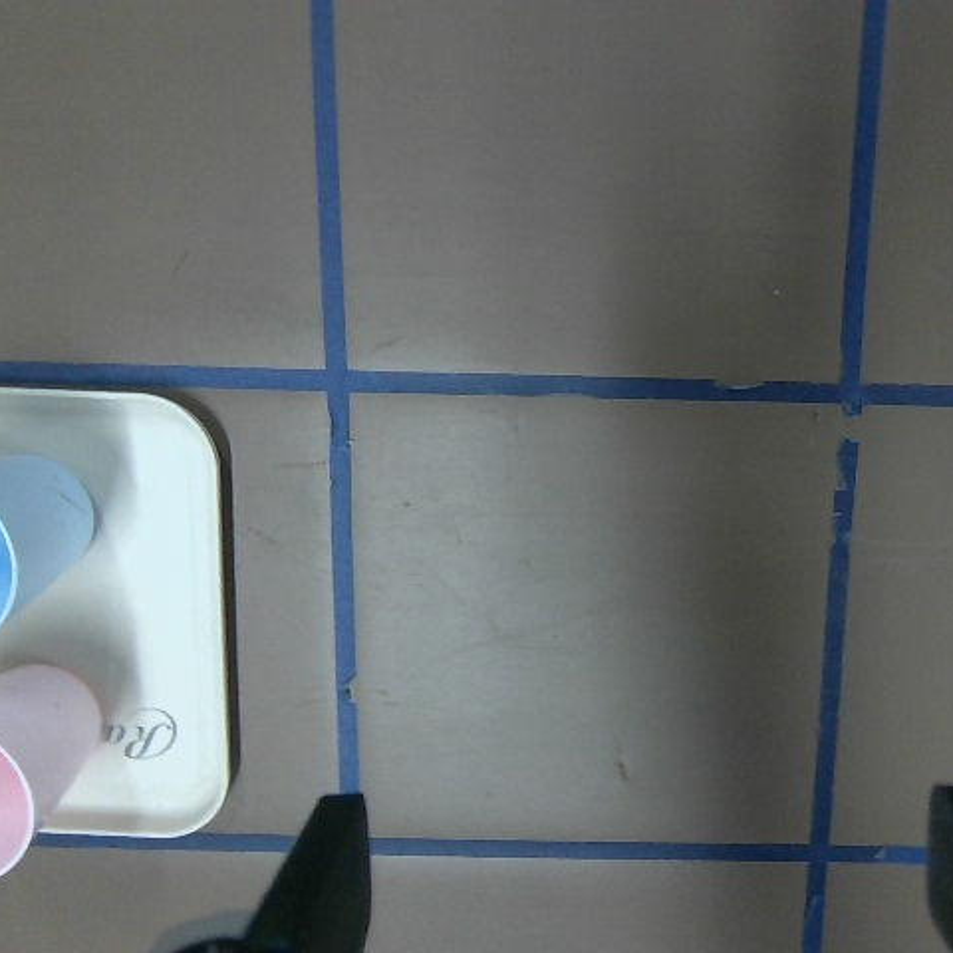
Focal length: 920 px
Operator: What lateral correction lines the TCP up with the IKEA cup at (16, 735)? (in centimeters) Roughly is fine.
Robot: left by 25 cm
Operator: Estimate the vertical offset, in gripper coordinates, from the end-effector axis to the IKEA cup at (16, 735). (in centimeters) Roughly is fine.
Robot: down by 7 cm
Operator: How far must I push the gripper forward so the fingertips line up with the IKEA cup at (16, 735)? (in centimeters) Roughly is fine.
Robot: 22 cm
